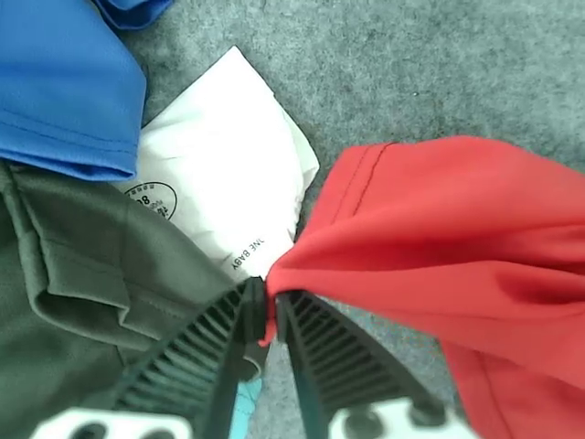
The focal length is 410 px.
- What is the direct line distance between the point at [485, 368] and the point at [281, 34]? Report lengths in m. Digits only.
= 0.178
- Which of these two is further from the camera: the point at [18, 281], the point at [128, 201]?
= point at [128, 201]
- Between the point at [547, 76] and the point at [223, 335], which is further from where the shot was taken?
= point at [547, 76]
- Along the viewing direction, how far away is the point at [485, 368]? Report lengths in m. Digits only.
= 0.190
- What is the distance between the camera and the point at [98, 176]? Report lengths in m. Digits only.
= 0.136
